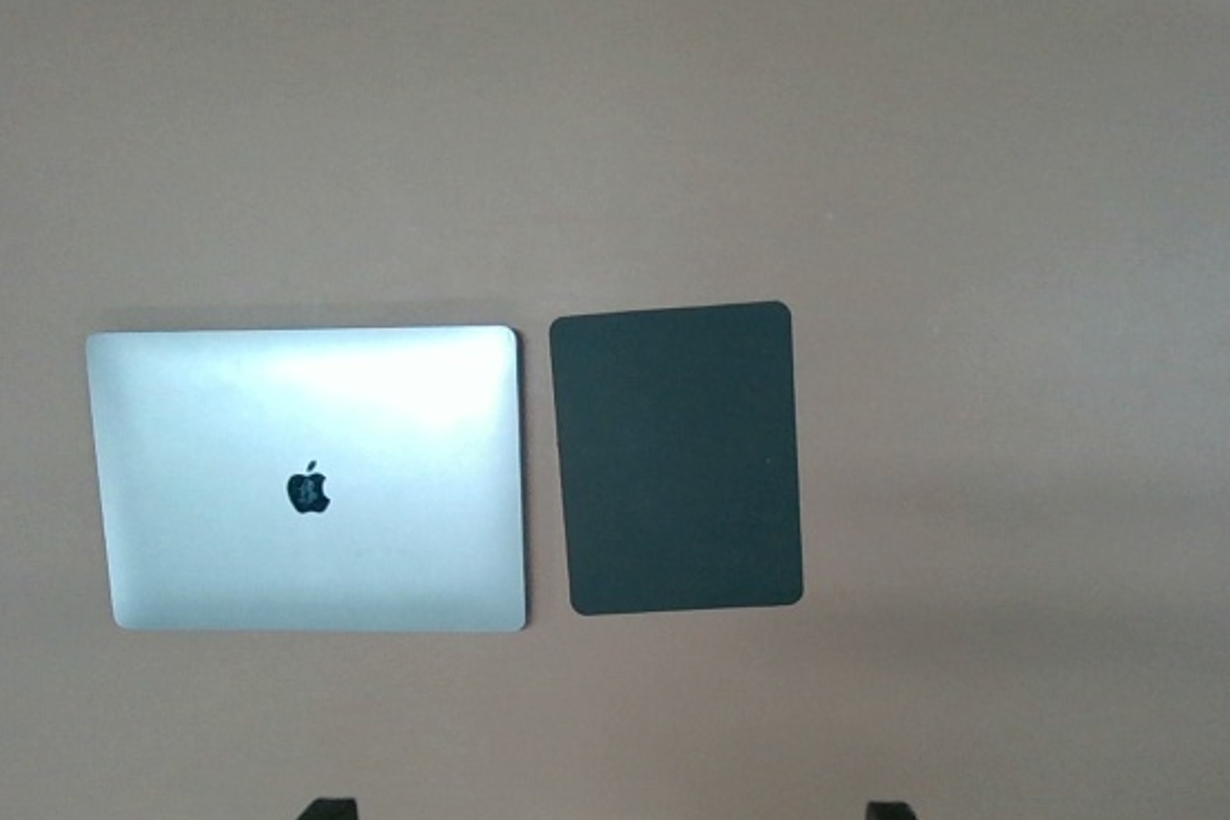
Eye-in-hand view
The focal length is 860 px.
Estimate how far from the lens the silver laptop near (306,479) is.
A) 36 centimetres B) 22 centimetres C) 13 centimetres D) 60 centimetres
D) 60 centimetres
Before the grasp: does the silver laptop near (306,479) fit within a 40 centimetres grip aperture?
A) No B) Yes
B) Yes
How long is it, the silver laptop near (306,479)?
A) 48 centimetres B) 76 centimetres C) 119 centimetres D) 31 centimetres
D) 31 centimetres
